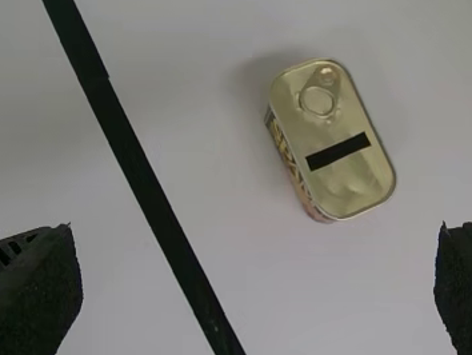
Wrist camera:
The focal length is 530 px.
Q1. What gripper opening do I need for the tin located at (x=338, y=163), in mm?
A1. around 61mm

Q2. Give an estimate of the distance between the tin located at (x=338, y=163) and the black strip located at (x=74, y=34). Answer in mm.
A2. around 202mm

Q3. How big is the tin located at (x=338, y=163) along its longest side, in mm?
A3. around 100mm

